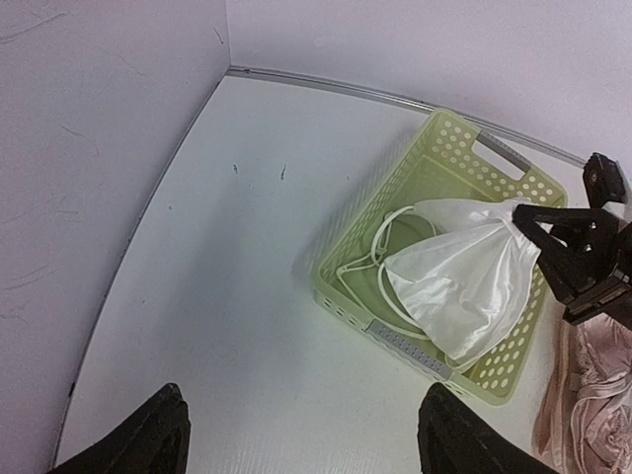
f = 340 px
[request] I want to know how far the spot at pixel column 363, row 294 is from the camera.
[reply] approx. 13.8 inches
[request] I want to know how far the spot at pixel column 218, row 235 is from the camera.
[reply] approx. 14.7 inches
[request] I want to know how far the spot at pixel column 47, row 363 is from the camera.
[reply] approx. 9.7 inches
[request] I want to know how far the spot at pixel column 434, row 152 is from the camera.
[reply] approx. 17.0 inches
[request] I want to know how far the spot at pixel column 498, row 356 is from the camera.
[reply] approx. 11.3 inches
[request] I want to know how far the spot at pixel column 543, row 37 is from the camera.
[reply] approx. 14.6 inches
